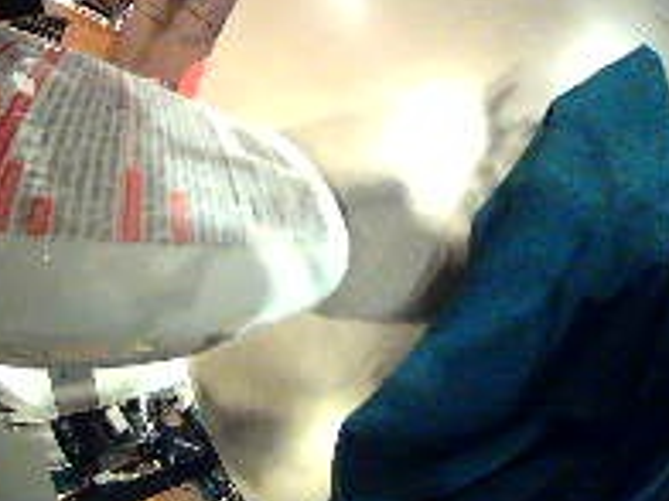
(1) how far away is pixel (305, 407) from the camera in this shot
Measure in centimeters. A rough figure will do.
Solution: Approximately 13 centimeters.
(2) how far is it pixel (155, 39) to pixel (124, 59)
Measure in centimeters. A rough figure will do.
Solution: Approximately 70 centimeters.
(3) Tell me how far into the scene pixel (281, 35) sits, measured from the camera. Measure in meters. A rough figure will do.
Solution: Approximately 0.14 meters.
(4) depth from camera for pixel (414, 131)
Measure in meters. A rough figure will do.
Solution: Approximately 0.11 meters.
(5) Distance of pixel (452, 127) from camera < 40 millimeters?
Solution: No.
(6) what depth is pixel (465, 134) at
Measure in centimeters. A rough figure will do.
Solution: Approximately 10 centimeters.
